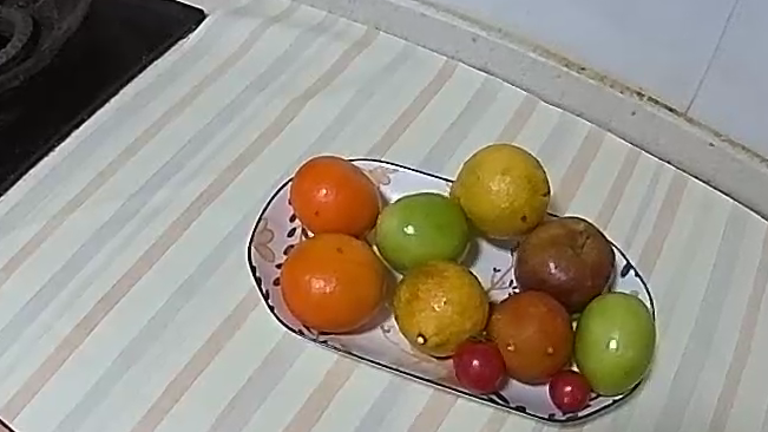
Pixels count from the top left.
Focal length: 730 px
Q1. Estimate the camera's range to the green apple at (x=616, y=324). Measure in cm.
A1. 39.6

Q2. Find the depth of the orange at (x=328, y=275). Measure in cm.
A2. 42.8

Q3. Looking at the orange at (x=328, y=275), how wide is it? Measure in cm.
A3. 6.2

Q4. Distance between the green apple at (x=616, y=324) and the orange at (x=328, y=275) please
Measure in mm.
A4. 174

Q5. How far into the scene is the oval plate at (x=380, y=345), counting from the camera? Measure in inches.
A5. 17.9

